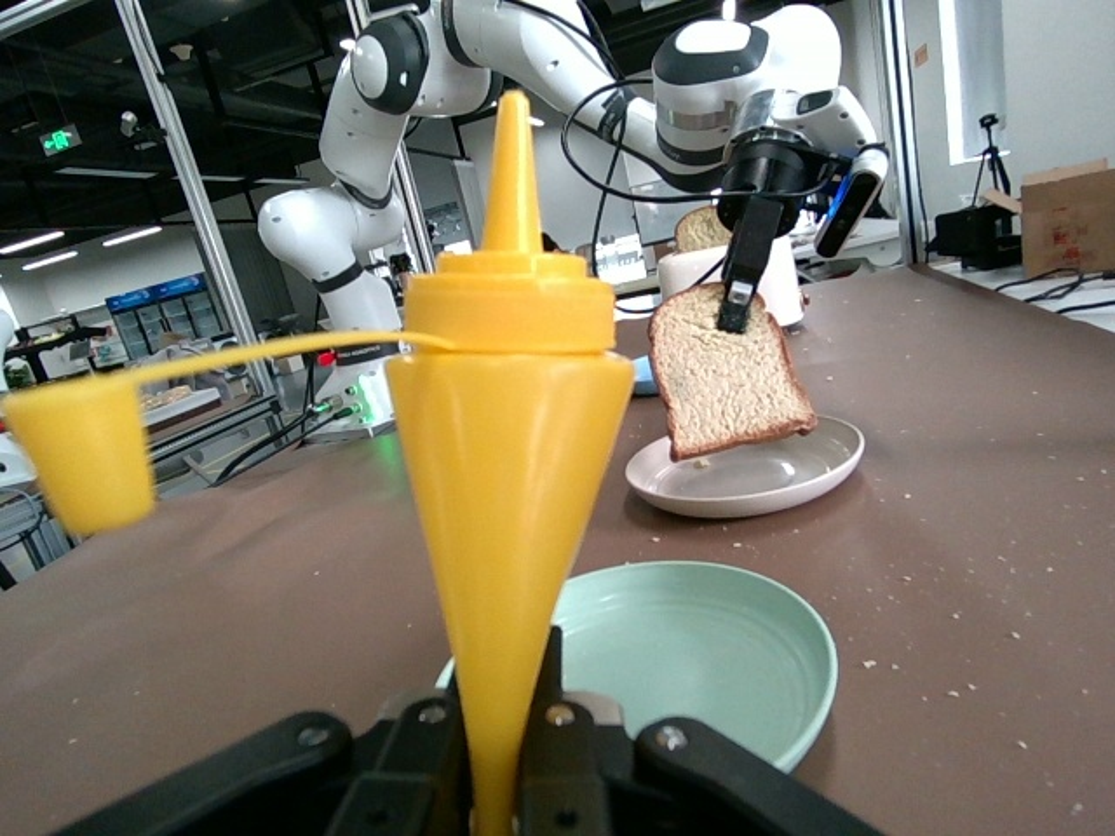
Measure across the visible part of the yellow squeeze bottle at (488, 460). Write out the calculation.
Actual size: about 3.5 cm
Opposite edges: (401, 437), (598, 490)
Size in pixels = sqrt((598 - 401)^2 + (490 - 437)^2) = 204 px
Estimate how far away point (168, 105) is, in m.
1.787
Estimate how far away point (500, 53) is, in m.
0.697
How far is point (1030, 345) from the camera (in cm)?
76.1
